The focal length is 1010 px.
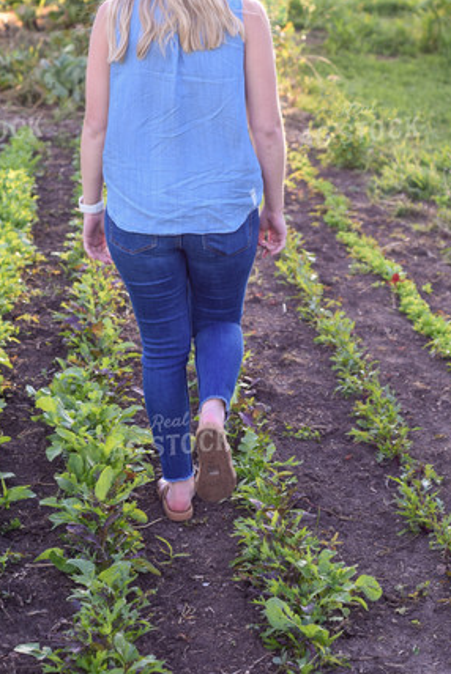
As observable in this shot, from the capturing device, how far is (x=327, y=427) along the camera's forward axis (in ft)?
12.8

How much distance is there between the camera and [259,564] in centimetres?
301

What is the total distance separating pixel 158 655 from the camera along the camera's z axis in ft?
9.05

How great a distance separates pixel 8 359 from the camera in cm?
409

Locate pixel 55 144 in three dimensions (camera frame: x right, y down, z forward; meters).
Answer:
(-1.31, -1.49, 7.79)

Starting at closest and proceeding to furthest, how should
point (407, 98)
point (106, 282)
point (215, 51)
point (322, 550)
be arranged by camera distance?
1. point (215, 51)
2. point (322, 550)
3. point (106, 282)
4. point (407, 98)

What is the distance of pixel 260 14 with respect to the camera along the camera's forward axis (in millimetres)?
2701

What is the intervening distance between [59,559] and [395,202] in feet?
13.7

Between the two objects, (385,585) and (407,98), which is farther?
(407,98)

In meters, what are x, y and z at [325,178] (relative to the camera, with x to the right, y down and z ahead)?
(0.70, -1.11, 7.01)

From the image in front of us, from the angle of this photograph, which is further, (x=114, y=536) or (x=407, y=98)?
(x=407, y=98)

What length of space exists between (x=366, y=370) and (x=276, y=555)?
4.36 feet

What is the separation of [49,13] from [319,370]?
25.4 ft

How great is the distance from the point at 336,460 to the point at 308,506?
323mm

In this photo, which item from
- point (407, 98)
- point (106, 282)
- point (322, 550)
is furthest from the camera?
point (407, 98)

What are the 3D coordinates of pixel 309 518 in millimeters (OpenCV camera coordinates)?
(276, 589, 3357)

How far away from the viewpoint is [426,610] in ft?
9.60

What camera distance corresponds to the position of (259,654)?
9.07 ft

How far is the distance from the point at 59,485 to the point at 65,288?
1.72 meters

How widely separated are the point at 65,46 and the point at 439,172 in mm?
4241

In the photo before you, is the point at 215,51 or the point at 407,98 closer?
the point at 215,51

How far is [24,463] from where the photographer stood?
360cm

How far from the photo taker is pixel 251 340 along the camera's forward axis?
181 inches
